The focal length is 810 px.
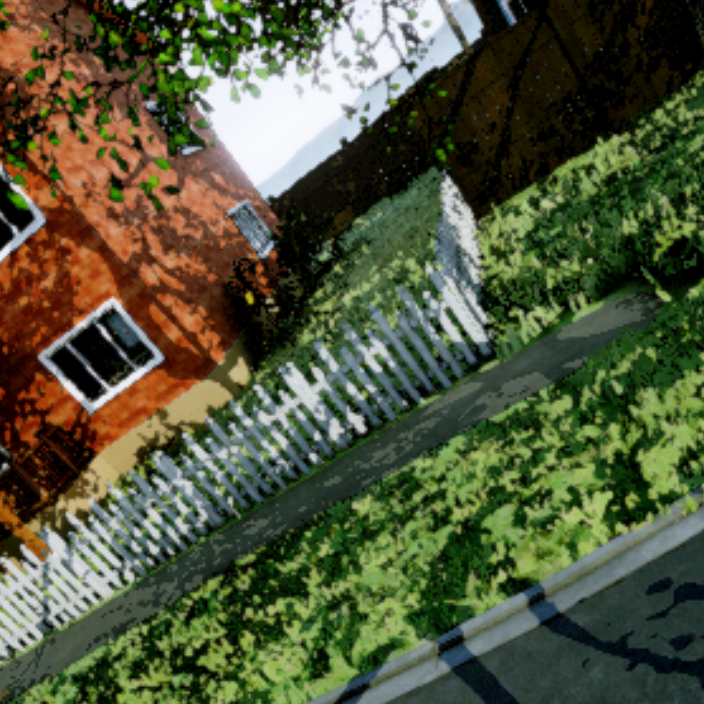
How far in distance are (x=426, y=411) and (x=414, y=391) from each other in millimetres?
397

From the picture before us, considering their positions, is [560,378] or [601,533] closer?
[601,533]

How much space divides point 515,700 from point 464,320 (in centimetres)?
506

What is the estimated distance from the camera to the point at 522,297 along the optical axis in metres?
9.72

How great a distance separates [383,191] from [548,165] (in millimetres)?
13832

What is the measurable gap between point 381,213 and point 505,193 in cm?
1094

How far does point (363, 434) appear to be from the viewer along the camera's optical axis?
30.6 feet

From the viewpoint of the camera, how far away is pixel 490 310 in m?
10.3

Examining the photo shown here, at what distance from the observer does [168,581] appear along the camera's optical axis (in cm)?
951

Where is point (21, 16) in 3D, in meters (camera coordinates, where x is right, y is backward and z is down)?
(-6.40, -17.36, -6.35)

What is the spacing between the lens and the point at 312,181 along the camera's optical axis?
28700 mm

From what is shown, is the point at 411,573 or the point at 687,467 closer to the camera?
the point at 687,467

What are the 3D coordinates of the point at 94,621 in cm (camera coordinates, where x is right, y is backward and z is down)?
(-324, -1002, 346)

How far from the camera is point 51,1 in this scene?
1918cm

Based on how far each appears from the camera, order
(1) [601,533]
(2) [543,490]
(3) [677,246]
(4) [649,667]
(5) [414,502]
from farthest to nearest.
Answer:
(3) [677,246], (5) [414,502], (2) [543,490], (1) [601,533], (4) [649,667]

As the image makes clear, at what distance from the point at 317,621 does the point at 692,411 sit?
3320 millimetres

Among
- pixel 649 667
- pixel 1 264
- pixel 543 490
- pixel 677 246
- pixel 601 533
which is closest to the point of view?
pixel 649 667

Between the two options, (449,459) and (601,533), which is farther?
(449,459)

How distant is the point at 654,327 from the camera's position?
6855 millimetres

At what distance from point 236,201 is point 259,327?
6084 millimetres

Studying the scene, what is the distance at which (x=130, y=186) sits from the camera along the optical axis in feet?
56.0

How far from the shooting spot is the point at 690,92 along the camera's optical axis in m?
13.4

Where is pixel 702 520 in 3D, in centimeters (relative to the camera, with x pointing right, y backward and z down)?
(207, -457, 100)
